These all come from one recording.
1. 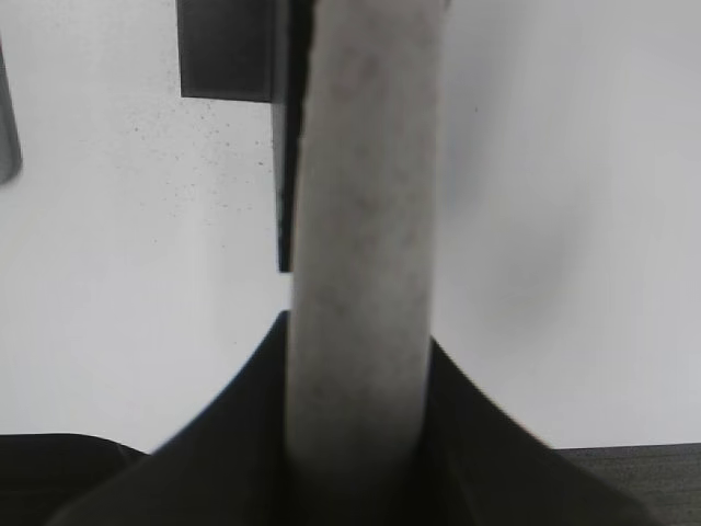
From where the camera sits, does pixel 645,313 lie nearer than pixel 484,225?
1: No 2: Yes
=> 1
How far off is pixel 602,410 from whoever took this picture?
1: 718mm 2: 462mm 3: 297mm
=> 3
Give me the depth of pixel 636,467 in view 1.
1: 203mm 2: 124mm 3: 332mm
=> 3
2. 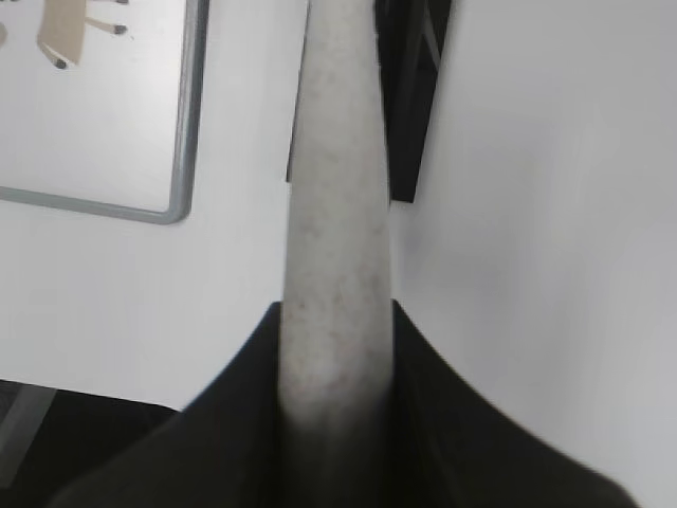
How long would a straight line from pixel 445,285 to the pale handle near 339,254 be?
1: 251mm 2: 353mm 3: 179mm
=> 1
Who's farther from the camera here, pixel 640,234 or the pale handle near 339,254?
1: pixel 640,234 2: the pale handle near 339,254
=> 1
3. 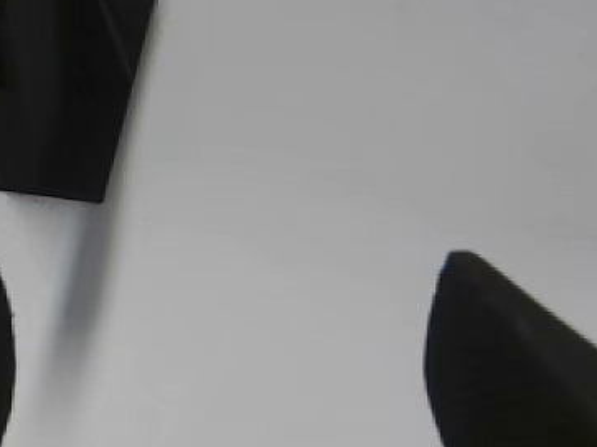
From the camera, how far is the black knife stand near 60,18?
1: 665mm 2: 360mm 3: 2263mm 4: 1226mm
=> 2
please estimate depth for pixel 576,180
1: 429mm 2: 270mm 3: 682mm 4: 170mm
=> 1
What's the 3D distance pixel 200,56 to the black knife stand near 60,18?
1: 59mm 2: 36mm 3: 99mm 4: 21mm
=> 3
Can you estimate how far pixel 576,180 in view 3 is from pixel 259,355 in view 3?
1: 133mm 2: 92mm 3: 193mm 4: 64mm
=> 3
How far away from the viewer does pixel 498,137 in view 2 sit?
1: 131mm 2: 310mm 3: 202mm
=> 2
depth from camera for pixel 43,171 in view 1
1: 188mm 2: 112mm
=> 1
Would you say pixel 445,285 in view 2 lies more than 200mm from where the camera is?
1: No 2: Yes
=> 2
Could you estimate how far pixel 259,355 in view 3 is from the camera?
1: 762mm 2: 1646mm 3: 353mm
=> 3
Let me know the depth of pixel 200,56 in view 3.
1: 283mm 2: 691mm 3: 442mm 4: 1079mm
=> 3
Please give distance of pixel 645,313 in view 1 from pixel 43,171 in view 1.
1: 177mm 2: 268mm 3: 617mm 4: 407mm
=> 2
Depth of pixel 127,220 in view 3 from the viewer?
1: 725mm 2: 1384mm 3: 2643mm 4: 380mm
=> 4
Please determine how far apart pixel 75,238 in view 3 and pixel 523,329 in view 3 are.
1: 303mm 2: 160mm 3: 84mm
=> 1
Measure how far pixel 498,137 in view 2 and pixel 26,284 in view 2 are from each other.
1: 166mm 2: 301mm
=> 2
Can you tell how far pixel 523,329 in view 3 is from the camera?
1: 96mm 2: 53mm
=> 1
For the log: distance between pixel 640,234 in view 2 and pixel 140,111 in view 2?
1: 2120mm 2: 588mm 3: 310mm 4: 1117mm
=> 3
